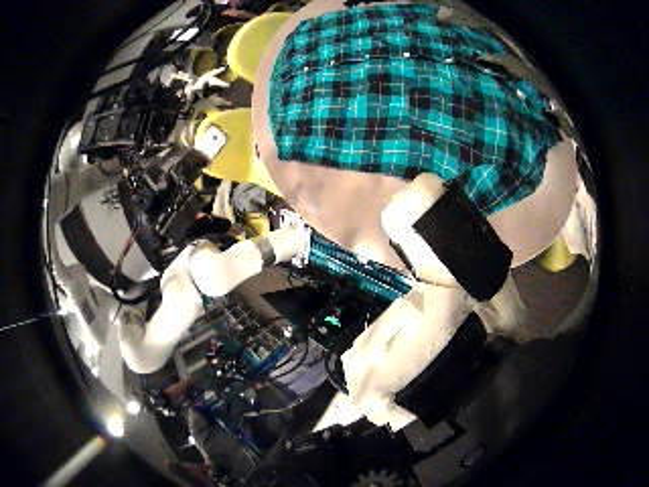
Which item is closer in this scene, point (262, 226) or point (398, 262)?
point (398, 262)

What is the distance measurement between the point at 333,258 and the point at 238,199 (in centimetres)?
134.0

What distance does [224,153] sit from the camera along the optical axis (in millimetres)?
782

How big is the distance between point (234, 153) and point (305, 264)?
87.5cm

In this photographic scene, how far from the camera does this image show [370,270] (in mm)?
398

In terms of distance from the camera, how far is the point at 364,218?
0.964ft

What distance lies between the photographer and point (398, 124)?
0.19 m

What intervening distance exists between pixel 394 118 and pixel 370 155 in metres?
0.08

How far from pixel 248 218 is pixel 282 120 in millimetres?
1564

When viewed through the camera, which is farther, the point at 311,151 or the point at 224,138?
the point at 311,151

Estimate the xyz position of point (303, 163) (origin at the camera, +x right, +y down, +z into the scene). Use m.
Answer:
(-0.040, -0.180, 0.338)

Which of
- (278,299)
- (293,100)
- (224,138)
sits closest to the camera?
(224,138)

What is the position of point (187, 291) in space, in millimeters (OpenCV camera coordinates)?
(-273, 106, 242)

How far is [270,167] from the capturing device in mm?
408

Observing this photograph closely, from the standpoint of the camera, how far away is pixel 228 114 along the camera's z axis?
2.067ft

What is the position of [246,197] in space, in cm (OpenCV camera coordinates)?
(-70.8, -40.3, 135.9)

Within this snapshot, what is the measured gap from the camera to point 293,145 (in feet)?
1.01

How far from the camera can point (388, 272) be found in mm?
366

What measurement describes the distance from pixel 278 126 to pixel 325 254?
0.38 metres

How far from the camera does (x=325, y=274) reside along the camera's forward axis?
49.8 centimetres

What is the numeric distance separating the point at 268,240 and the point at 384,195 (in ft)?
1.01

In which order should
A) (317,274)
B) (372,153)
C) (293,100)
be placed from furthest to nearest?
(317,274) > (293,100) > (372,153)

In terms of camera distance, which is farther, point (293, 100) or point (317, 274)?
point (317, 274)
